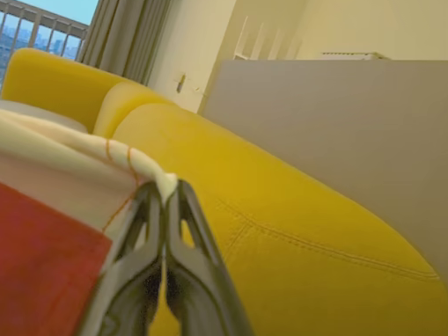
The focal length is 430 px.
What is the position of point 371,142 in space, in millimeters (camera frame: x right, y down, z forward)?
(235, -42, 742)

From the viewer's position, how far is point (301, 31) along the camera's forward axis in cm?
170.8

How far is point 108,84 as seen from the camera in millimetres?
2539

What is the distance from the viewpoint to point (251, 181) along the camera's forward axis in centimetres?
47.6

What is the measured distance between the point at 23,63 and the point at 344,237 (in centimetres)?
251.6

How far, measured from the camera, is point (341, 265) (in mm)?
403

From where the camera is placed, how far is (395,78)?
727 millimetres

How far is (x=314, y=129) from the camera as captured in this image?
924mm

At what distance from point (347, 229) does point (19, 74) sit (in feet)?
8.252

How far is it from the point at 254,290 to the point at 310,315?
2.05 inches

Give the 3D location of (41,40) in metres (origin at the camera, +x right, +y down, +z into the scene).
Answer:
(-1.530, -1.076, 3.454)

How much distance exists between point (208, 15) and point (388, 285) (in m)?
1.815

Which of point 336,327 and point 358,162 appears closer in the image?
point 336,327

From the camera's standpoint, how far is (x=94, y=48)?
3.372 m

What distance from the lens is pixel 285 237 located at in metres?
0.404

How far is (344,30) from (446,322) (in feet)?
3.793

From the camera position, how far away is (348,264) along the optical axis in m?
0.405

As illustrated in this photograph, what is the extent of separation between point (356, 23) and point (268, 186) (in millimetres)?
1076

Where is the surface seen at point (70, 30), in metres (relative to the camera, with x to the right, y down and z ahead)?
(-1.282, -1.160, 3.495)
